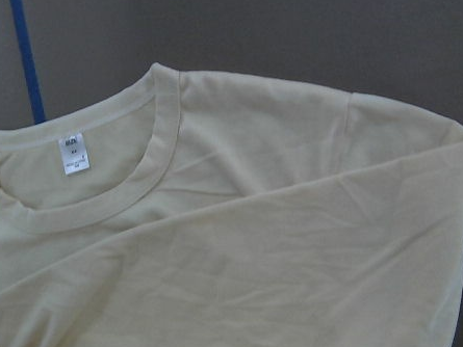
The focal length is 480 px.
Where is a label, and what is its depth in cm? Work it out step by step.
Location: (72, 145)
Edge pixels: (69, 136), (78, 170)
Apparent span = sqrt((78 - 69)^2 + (170 - 136)^2) = 35 px
Physical span ≈ 2.6 cm
Distance from the camera = focal length * physical span / apparent span = 480 * 2.6 / 35 = 35.7 cm
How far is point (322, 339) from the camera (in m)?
0.30
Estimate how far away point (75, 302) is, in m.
0.35
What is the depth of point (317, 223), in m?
0.29
